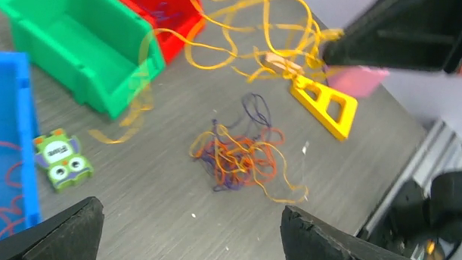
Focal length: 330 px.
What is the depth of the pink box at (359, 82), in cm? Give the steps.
Actual size ≈ 9.8 cm
Endpoints: (327, 82), (381, 82)
Size in the image = 381 − 327 = 54 px
Distance from the camera = focal length × actual size ÷ size in the image = 330 × 9.8 ÷ 54 = 59.9 cm
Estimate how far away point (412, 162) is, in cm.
61.3
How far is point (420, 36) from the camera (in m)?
0.219
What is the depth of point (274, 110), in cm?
55.3
